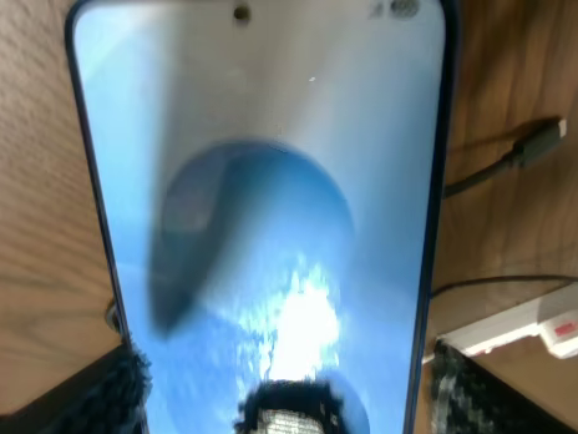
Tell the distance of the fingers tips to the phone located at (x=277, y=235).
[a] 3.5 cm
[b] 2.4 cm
[a]

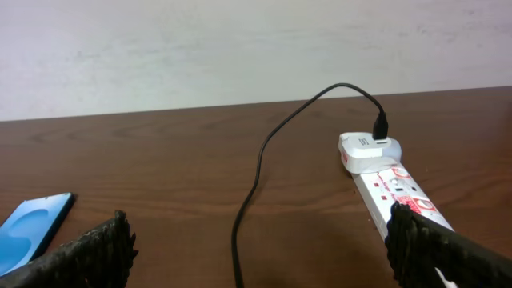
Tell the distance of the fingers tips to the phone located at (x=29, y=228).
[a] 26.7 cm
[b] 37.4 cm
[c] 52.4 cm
[b]

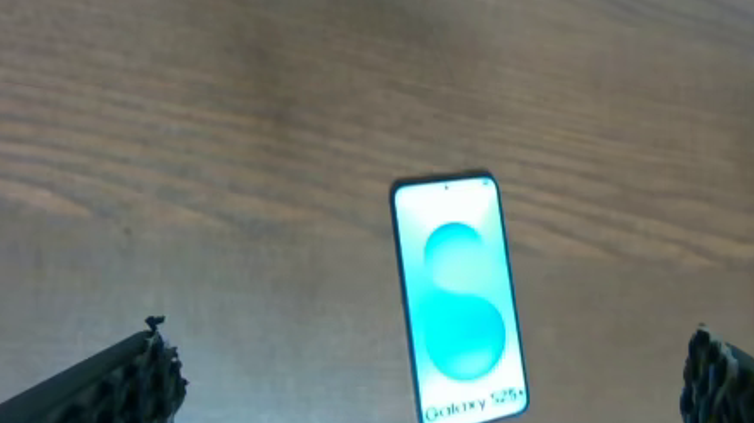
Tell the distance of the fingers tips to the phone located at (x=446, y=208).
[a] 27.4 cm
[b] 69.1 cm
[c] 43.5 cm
[a]

